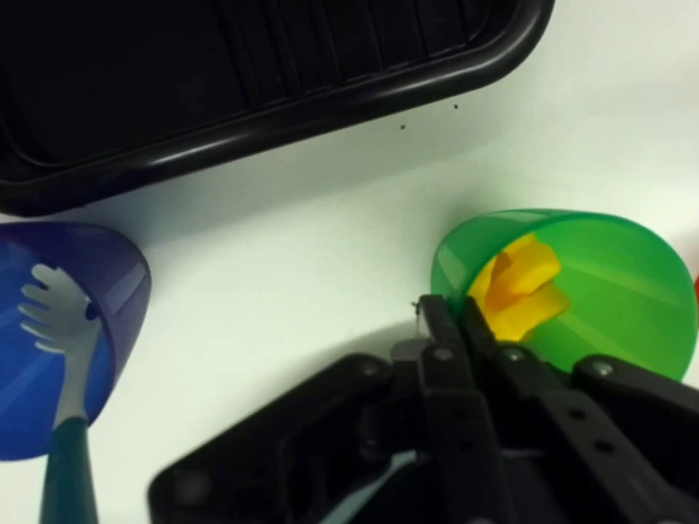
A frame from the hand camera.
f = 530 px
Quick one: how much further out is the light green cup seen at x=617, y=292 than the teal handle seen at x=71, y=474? 0.035 m behind.
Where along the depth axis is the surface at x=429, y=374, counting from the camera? I'd say 0.118 m.
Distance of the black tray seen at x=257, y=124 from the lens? Looks like 0.200 m.
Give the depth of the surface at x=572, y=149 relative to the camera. Somewhere near 0.232 m.
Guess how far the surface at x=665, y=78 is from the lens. Its depth is about 0.226 m.
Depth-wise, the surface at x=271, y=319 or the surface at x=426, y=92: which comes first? the surface at x=426, y=92
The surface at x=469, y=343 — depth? Depth: 0.140 m.
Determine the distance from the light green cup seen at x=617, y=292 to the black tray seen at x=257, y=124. Somewhere around 0.142 m.
